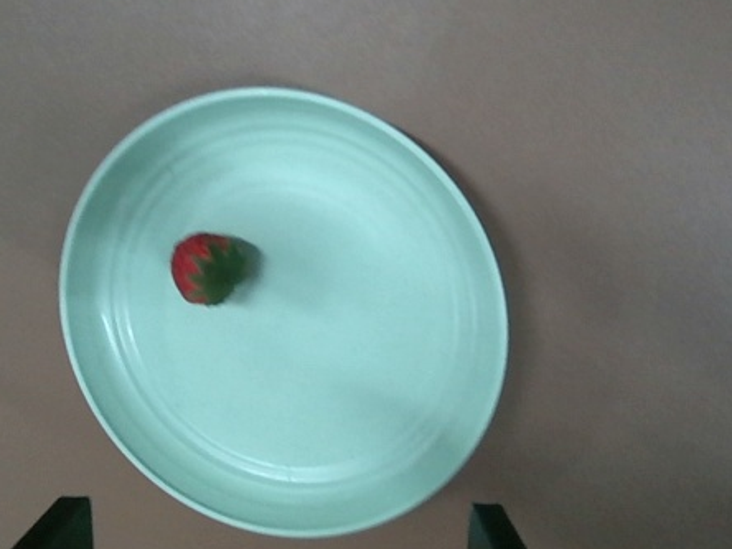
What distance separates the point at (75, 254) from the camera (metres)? 0.279 metres from the camera.
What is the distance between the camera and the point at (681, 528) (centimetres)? It's roughly 28.7 centimetres from the lens.
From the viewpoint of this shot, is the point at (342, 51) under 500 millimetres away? Yep.
